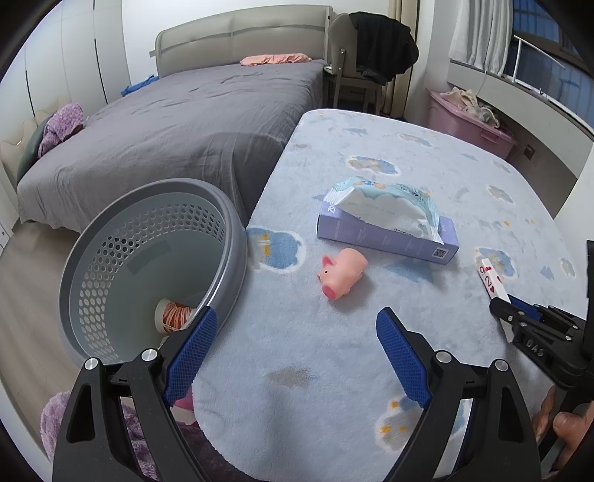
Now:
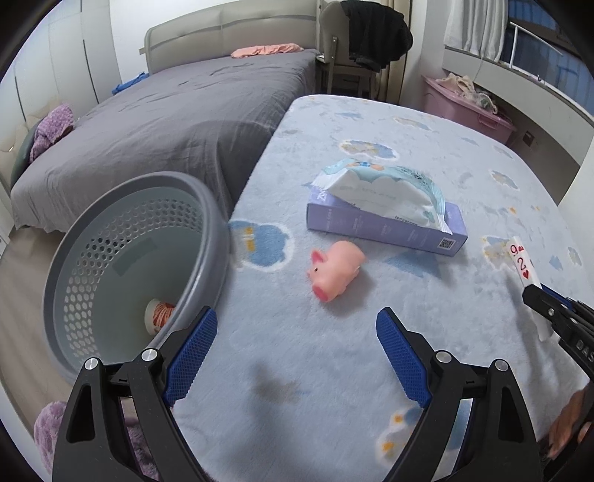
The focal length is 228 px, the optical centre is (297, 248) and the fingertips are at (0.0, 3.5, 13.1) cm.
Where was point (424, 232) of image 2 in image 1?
[419, 242]
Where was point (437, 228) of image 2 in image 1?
[431, 239]
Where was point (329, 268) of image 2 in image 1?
[337, 271]
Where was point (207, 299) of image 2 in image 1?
[228, 296]
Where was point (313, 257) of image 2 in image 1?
[324, 261]
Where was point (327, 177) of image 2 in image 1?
[337, 194]
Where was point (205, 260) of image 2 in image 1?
[228, 261]
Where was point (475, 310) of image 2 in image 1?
[465, 313]
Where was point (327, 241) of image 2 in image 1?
[335, 248]
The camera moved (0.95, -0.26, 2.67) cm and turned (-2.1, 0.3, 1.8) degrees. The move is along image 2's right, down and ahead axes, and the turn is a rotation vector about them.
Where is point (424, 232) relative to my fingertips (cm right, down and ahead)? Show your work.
In image 1: (419, 242)
Lens distortion: too large to triangulate
Estimated depth ~ 17.7 cm
Right of the camera ~ 11.0 cm
Down from the camera ~ -1.4 cm
Offset = (right, down, depth) - fingertips = (11.0, -1.4, 17.7) - (0.0, 3.5, 13.1) = (11.0, -4.9, 4.6) cm
Between the fingers? no
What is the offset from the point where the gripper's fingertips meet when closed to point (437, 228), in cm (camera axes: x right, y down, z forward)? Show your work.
In image 1: (431, 239)
Lens distortion: too large to triangulate
Estimated depth ~ 14.6 cm
Right of the camera ~ 10.4 cm
Down from the camera ~ -1.5 cm
Offset = (right, down, depth) - fingertips = (10.4, -1.5, 14.6) - (0.0, 3.5, 13.1) = (10.4, -5.0, 1.5) cm
Between the fingers? no
